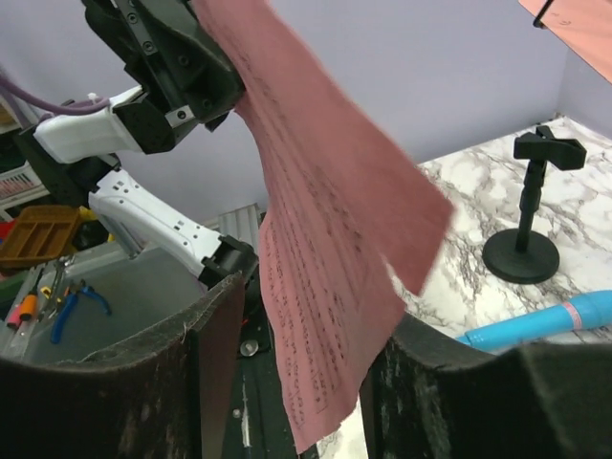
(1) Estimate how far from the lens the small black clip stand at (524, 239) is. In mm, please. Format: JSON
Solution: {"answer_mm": 568}
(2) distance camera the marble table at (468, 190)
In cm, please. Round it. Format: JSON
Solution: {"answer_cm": 75}
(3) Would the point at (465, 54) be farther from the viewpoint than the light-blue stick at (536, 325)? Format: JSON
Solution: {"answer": true}
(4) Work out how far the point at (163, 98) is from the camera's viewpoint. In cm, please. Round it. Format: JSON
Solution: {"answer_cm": 34}
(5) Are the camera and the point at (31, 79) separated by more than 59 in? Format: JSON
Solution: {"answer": false}
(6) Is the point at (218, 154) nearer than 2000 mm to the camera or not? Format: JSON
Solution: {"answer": true}
